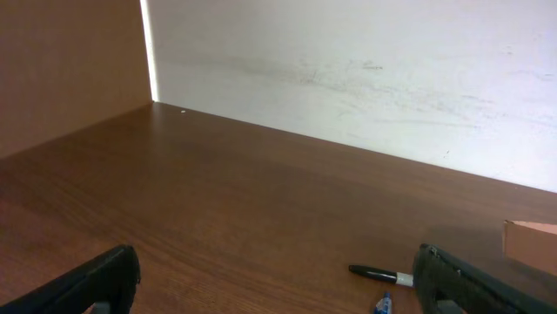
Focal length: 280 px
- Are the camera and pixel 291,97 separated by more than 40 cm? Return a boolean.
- true
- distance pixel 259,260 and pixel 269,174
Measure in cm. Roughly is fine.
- 19 cm
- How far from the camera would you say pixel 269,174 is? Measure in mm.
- 488 mm
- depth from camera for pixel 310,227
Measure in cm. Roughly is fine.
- 38 cm
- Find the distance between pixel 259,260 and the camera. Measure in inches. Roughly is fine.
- 13 in
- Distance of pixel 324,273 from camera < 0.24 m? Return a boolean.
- false
